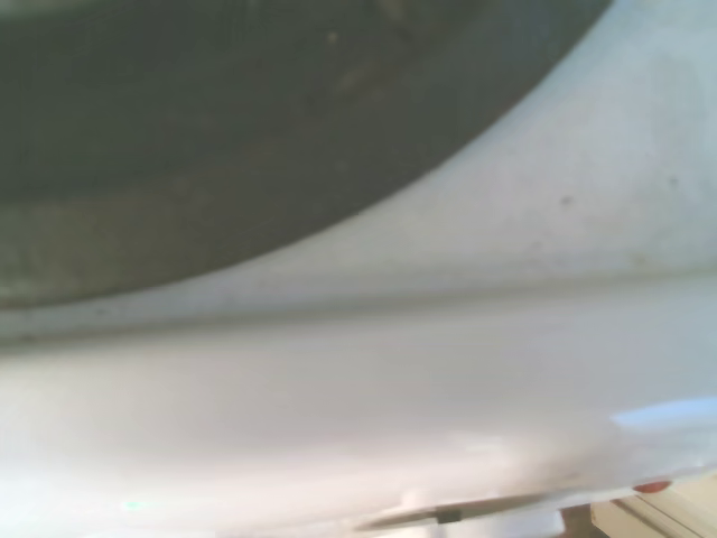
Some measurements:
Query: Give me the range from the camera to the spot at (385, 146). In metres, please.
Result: 0.097
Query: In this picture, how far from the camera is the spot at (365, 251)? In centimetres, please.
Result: 10.1
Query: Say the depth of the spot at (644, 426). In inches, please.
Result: 4.1
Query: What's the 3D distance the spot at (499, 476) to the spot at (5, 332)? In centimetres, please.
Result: 7.6
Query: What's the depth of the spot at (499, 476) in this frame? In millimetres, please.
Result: 106
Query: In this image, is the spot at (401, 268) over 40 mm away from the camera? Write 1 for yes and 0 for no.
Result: 1
